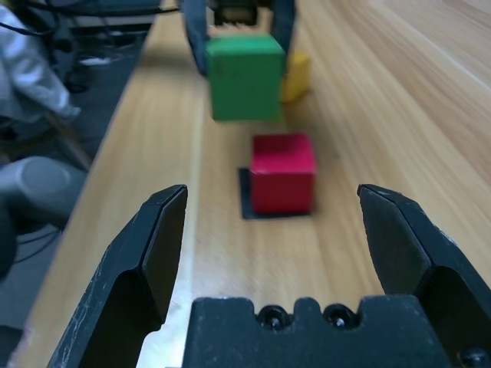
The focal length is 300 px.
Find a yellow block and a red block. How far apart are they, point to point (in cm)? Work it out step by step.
Yellow block: at (295, 80), depth ~ 29.9 cm
Red block: at (284, 169), depth ~ 18.8 cm
Offset across the image ~ 9.7 cm
Depth offset = 29.9 - 18.8 = 11.1 cm
Total distance = sqrt(offset across the image**2 + depth offset**2) = sqrt(9.7**2 + 11.1**2) = 14.7 cm
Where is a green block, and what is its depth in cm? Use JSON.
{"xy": [244, 63], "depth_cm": 15.9}
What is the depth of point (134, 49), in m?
2.220
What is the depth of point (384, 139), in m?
0.263
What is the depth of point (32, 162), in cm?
41.8
